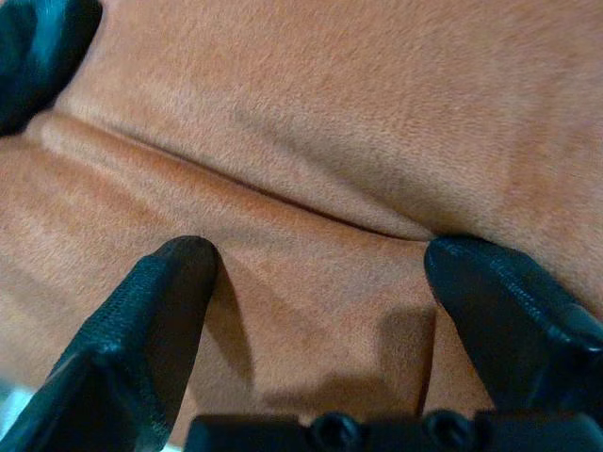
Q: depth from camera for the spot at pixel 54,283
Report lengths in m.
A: 0.113m, roughly.
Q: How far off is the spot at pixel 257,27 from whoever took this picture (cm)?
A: Looks like 10.1cm.
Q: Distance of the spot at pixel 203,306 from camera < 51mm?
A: No.
